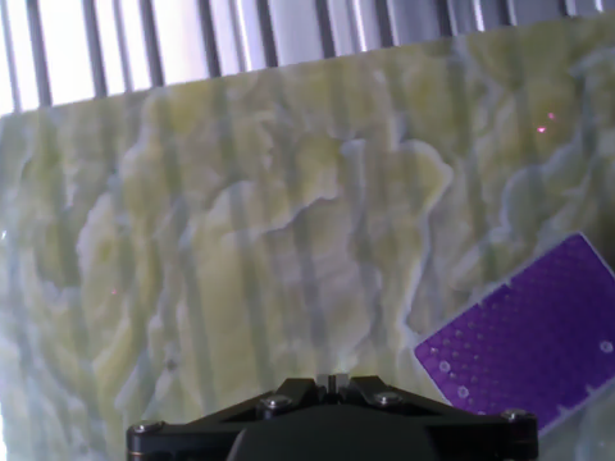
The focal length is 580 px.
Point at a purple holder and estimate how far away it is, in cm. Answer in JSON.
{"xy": [557, 332], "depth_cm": 33.4}
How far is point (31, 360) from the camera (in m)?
0.392
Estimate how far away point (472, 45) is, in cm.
38.7
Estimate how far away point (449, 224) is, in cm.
38.3
